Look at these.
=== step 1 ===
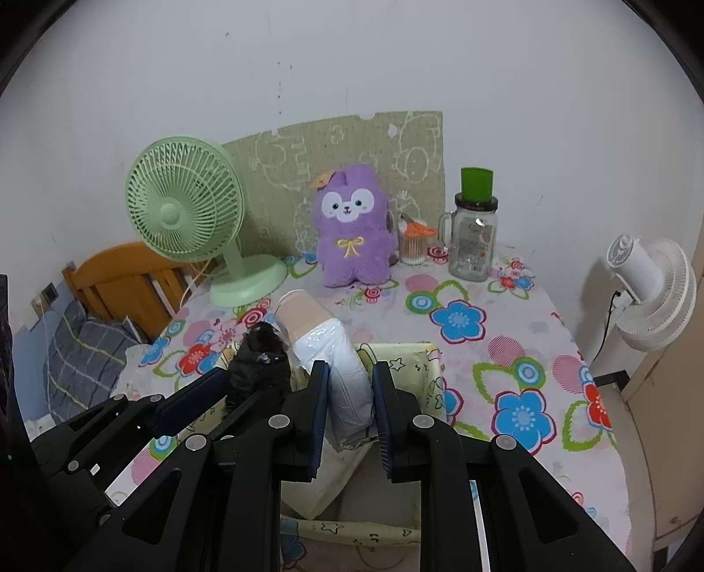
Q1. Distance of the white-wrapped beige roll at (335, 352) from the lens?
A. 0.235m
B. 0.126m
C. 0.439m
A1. B

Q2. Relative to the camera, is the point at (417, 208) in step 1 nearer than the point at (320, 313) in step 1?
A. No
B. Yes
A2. A

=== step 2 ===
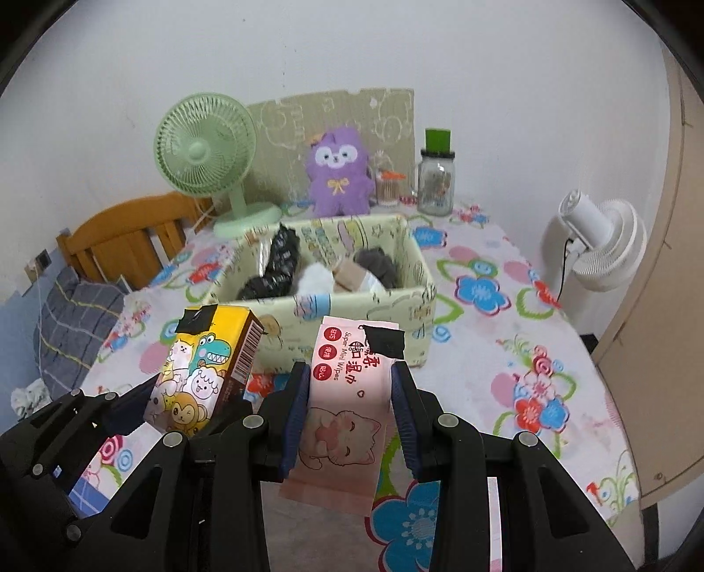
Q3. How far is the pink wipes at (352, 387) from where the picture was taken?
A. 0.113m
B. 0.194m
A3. A

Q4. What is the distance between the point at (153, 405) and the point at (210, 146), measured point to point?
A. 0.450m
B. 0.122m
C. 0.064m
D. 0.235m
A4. A

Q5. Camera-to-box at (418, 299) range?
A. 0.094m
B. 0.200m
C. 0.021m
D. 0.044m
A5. B

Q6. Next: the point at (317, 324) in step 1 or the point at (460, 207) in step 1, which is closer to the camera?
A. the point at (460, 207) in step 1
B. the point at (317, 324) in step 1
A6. B

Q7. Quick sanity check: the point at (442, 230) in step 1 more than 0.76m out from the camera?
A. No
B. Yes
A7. A

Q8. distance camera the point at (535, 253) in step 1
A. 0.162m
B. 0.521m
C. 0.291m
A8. B

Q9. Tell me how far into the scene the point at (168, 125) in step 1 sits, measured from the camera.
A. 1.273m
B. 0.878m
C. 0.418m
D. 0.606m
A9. C

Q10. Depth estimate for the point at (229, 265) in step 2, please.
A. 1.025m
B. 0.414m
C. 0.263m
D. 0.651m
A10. C

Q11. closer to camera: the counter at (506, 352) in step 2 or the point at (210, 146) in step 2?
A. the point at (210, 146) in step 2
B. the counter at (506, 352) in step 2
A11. B

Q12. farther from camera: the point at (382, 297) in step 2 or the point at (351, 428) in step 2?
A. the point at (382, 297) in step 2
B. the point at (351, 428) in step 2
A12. A

